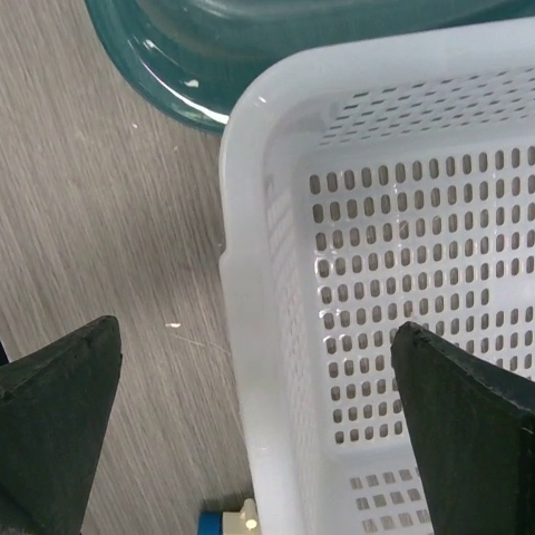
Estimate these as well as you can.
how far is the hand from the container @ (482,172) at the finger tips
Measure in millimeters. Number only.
195
